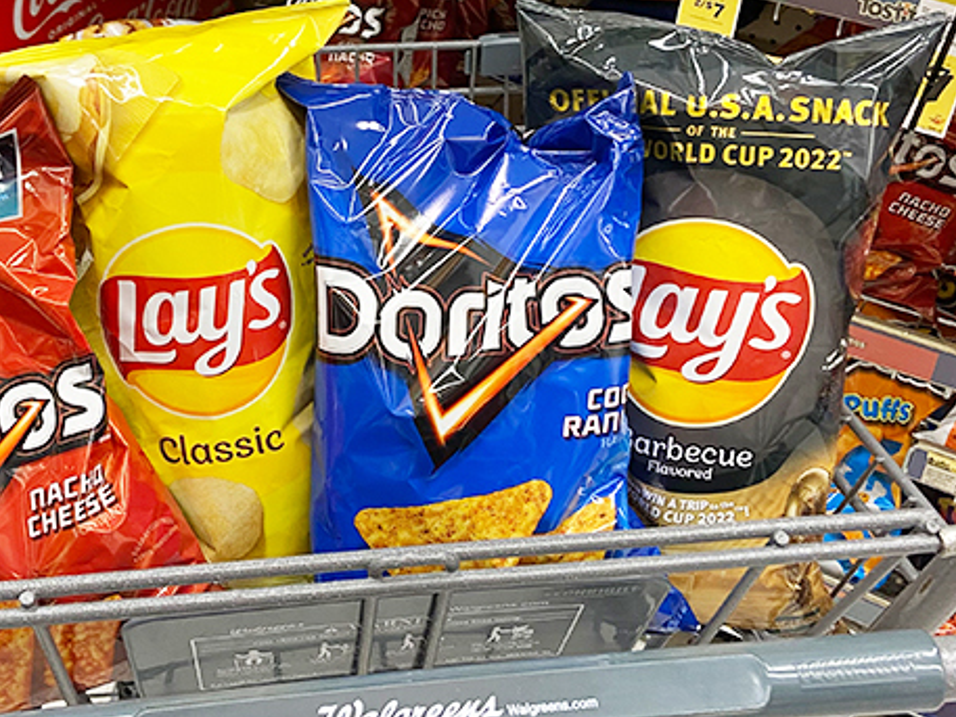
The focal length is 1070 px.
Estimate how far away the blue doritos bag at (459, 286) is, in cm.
80.0
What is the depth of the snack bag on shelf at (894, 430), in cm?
149.4
